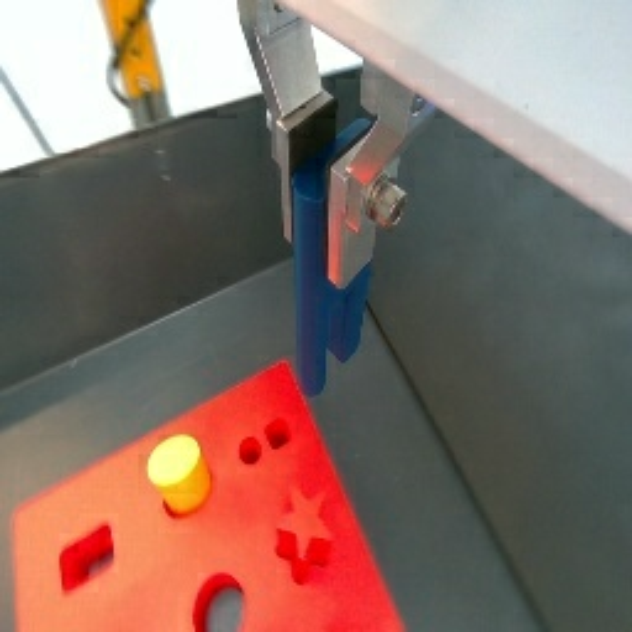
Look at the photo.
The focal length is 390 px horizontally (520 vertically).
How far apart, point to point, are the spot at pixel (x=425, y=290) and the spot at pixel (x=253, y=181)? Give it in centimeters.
approx. 20.1 cm

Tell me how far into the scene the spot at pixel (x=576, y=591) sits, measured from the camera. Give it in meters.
approx. 0.295 m

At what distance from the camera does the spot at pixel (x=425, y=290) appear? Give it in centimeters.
approx. 40.0 cm

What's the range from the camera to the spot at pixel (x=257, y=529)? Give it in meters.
approx. 0.289 m

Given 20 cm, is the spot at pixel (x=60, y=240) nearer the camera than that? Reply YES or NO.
NO

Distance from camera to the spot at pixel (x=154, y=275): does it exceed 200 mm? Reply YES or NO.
YES

